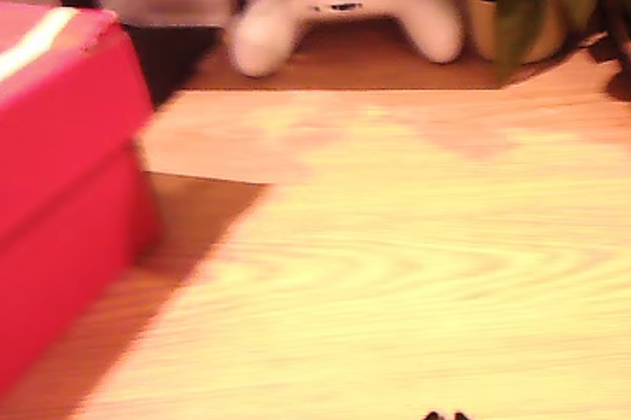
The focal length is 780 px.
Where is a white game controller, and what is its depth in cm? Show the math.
Location: (268, 31)
Edges: (231, 23), (453, 6)
Apparent size = sqrt((453 - 231)^2 + (23 - 6)^2) = 223 px
True size: about 15.4 cm
Distance from the camera = focal length * true size / apparent size = 780 * 15.4 / 223 = 53.9 cm
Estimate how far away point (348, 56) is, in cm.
56.7
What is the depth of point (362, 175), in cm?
43.4
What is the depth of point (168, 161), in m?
0.462
